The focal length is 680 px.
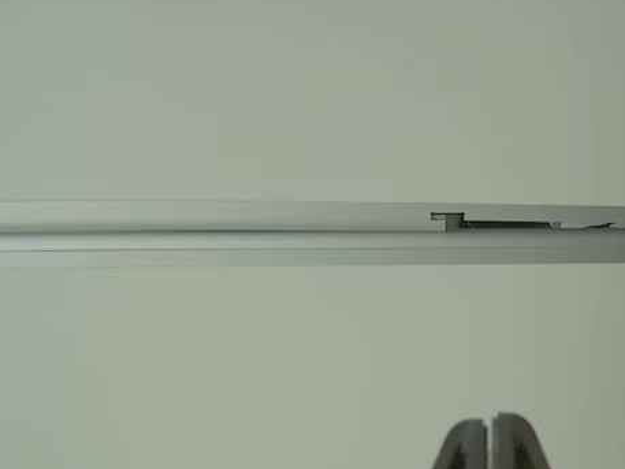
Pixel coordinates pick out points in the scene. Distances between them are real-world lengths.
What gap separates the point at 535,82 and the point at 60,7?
0.416m

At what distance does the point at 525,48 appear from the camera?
60.2 cm

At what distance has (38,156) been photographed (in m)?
0.705

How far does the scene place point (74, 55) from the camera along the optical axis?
0.673 metres

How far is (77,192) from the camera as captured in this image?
70.5 cm

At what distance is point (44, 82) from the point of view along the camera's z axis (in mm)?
684

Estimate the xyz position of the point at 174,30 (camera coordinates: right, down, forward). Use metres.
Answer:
(-0.113, -0.173, 0.649)

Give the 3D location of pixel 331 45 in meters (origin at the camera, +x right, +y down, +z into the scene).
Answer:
(0.020, -0.165, 0.630)

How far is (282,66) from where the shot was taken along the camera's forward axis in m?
0.641

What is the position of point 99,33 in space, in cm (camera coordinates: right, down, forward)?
(-17.7, -17.1, 66.2)

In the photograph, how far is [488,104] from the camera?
621 mm

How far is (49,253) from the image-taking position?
72.3cm

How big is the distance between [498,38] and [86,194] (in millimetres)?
408

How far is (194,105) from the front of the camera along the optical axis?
2.172ft
